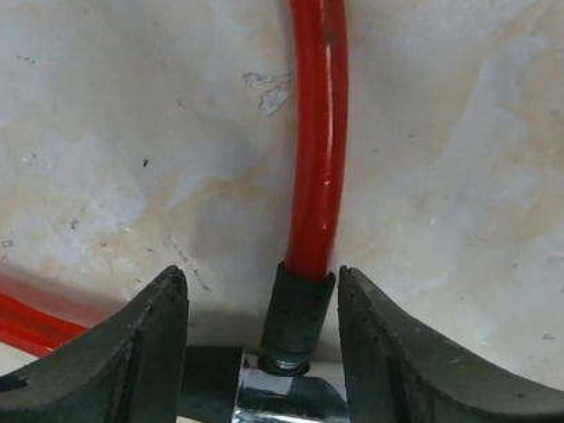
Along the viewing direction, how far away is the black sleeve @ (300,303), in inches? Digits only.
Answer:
5.9
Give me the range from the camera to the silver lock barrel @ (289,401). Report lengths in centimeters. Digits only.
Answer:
15.2
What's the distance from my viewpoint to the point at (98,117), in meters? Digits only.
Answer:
0.144
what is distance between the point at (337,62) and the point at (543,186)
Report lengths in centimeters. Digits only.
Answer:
6.7
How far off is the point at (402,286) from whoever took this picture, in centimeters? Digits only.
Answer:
16.2
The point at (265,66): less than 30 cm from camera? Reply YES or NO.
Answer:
YES
